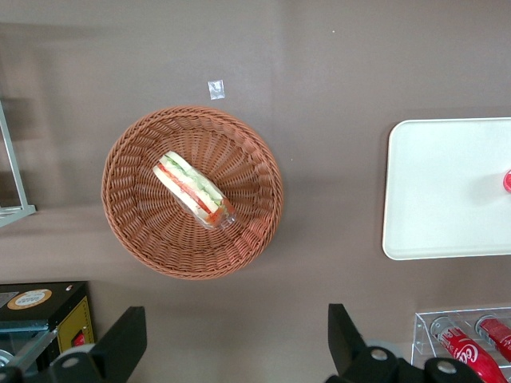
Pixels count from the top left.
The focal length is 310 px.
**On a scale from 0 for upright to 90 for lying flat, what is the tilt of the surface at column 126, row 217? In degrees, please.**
26

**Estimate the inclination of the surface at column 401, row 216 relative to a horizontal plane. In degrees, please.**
1

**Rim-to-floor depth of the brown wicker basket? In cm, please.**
4.6

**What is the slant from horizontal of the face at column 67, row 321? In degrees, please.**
86

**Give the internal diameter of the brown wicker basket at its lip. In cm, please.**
27.4

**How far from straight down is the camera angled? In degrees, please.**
12

